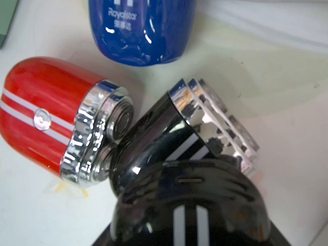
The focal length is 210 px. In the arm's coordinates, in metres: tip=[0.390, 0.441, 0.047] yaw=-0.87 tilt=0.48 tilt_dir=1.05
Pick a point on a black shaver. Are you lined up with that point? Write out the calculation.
Black shaver: at (165, 135)
Where the gripper would land: (201, 192)
Error right in the image ≈ -0.012 m
Error up in the image ≈ 0.037 m
Image right, in the arm's axes = (cos(yaw), sin(yaw)) = (cos(-0.87), sin(-0.87)) = (0.645, -0.764)
Image up, in the arm's axes = (-sin(yaw), cos(yaw)) = (0.764, 0.645)
Move = error right × image right + error up × image up = -0.012 × (0.645, -0.764) + 0.037 × (0.764, 0.645) = (0.021, 0.033) m
New position = tip + move = (0.390, 0.441) + (0.021, 0.033) = (0.411, 0.474) m
Distance to move = √(0.021² + 0.033²) = 0.039 m
Lined up (within 0.02 m)? 0.039 ≥ 0.02, so no
